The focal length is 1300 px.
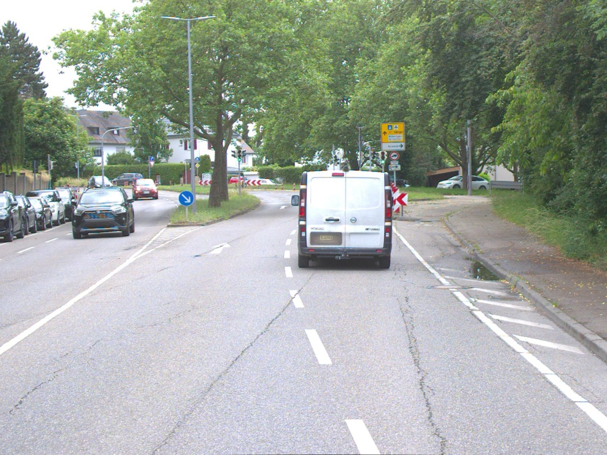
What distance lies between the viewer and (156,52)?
6287 cm

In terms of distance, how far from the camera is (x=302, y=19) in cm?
6589

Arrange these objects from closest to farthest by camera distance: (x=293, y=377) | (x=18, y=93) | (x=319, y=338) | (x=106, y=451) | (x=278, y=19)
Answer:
(x=106, y=451) → (x=293, y=377) → (x=319, y=338) → (x=18, y=93) → (x=278, y=19)

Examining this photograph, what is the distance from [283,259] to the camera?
28.5m

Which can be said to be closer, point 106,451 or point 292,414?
point 106,451

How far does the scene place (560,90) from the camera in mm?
23413

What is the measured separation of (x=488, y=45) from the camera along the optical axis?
34.5 meters

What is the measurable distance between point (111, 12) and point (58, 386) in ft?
175

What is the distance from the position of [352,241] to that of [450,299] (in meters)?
5.67

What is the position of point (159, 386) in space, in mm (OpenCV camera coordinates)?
(-1149, 1265, 10403)

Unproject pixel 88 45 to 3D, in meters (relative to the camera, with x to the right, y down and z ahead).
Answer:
(-9.74, -8.20, 59.02)

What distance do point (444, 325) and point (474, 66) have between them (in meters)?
19.5

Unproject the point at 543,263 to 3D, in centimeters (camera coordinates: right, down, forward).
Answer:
(482, 72, 2603)

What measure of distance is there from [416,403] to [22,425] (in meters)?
2.89

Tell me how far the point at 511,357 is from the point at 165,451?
17.7 feet

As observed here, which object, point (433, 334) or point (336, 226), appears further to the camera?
point (336, 226)

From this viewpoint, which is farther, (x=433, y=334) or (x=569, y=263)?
(x=569, y=263)

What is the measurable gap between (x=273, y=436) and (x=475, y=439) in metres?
1.30

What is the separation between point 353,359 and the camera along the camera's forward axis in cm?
1218

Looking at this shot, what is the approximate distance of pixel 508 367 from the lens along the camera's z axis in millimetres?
11770

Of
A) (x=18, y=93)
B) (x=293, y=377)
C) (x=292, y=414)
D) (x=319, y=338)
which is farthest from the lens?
(x=18, y=93)

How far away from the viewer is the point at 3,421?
29.2ft

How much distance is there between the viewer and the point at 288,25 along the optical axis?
59963 mm
